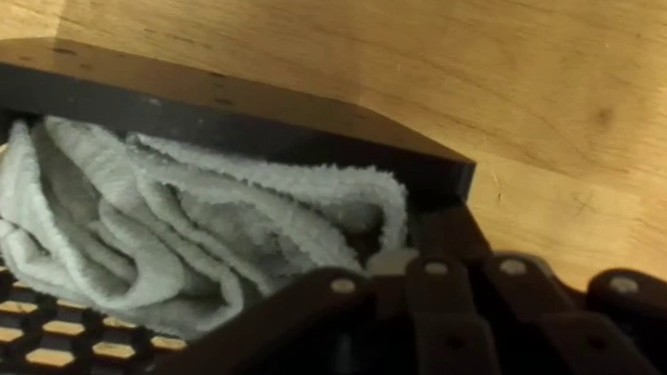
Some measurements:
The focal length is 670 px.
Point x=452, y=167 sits 18 centimetres from the camera.
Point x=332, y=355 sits 12 centimetres from the camera.
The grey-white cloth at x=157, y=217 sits 21 centimetres from the camera.
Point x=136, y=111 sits 16 centimetres from the camera.
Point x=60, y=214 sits 20 centimetres from the camera.
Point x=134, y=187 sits 21 centimetres from the camera.
